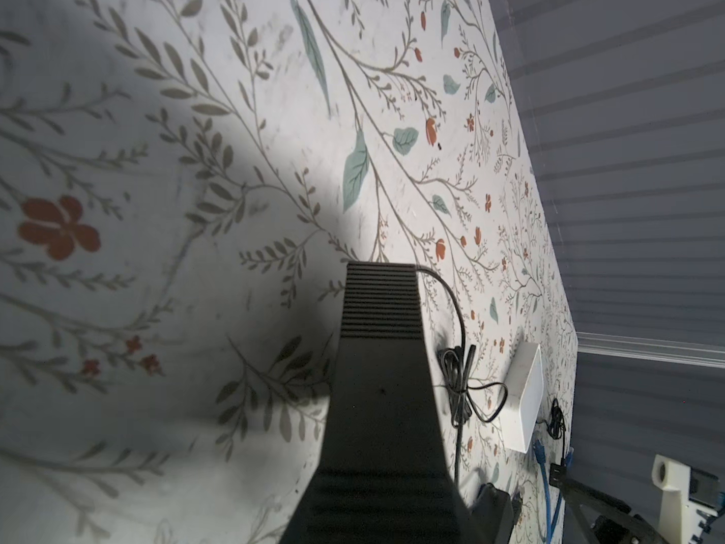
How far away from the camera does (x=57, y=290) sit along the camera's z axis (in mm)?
85

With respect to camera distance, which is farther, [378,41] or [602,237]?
[602,237]

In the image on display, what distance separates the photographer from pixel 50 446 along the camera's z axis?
0.275ft

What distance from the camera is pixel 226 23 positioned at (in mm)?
119

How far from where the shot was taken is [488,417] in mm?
327

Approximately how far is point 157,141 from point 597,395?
1048mm

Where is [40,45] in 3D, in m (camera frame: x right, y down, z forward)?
(-0.074, -0.048, 0.084)

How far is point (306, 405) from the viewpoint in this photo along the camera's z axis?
0.477 ft

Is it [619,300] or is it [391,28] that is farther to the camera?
[619,300]

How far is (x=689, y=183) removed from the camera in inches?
17.43

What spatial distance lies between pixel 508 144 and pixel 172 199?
0.356m

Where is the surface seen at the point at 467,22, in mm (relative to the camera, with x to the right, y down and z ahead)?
(85, -187, 278)

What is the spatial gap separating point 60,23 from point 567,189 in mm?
591

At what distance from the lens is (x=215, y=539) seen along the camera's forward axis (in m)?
0.115

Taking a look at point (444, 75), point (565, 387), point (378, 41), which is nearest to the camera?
point (378, 41)

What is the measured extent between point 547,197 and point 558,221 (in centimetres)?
6.2

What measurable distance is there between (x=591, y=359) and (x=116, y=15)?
1.088 meters

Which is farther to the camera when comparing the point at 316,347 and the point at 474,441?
the point at 474,441

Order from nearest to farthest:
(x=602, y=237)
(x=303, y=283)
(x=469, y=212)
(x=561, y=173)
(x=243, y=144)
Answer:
(x=243, y=144), (x=303, y=283), (x=469, y=212), (x=561, y=173), (x=602, y=237)

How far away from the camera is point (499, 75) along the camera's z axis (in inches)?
13.44

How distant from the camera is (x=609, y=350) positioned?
0.864 m

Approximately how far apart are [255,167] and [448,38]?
7.95 inches

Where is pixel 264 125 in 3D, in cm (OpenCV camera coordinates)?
(-3.6, -5.0, 13.0)
